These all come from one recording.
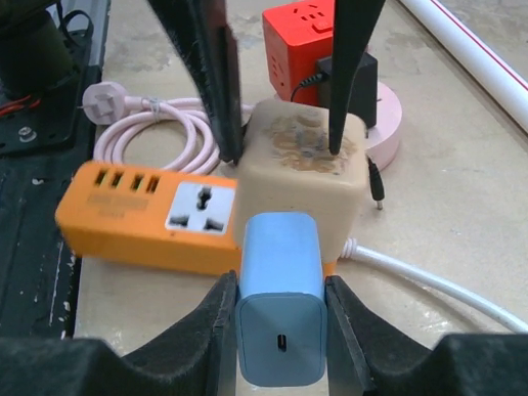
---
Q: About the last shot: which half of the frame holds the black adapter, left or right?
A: right
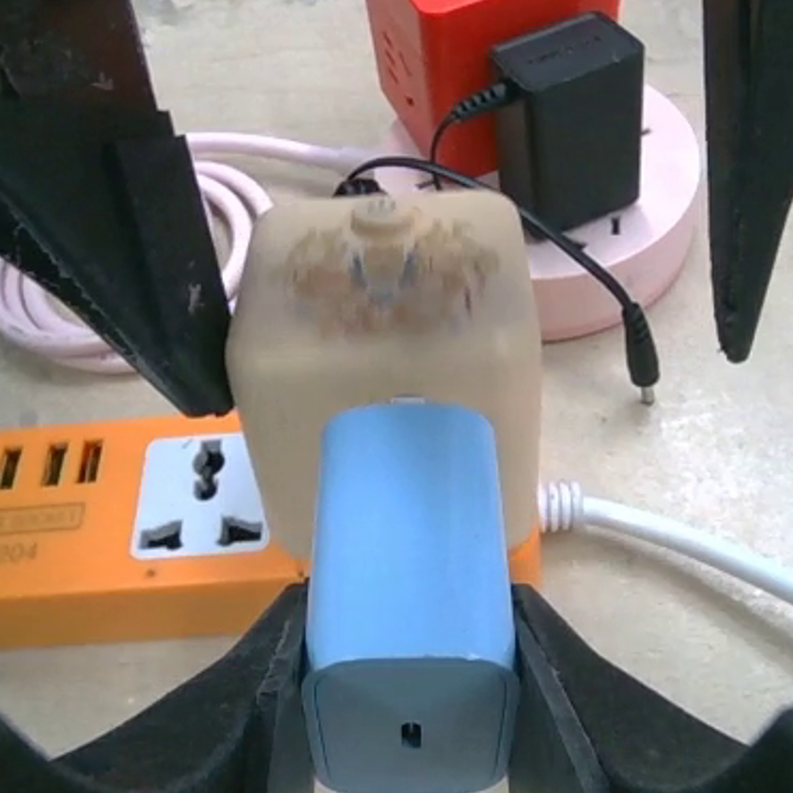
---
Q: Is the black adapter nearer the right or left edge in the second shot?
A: right
